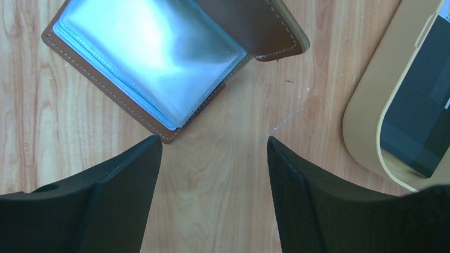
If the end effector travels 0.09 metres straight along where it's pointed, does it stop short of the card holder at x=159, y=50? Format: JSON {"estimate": false}
